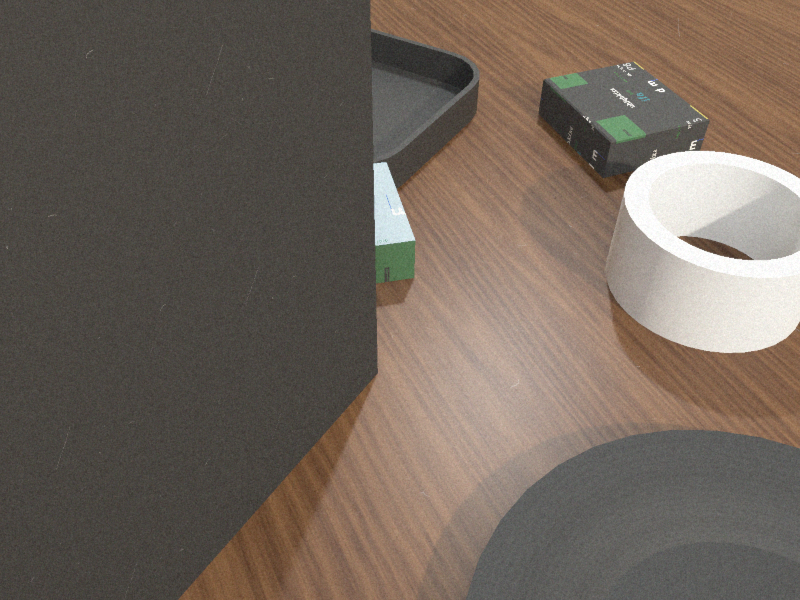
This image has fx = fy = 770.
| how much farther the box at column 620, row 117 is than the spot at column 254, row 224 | 23.9 centimeters |
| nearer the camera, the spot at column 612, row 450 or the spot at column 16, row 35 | the spot at column 16, row 35 |
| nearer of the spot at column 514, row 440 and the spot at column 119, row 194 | the spot at column 119, row 194 |
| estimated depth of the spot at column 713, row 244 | 42.2 centimeters |
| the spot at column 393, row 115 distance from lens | 51.2 centimeters |
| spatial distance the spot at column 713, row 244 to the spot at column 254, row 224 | 29.0 centimeters |
